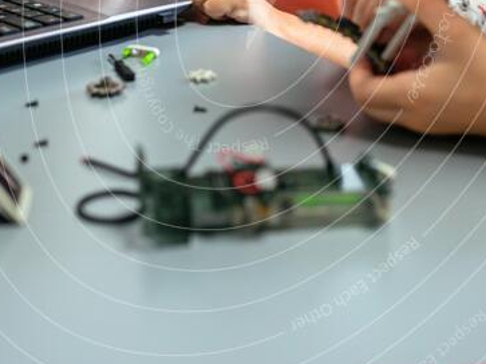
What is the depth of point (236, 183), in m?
0.36
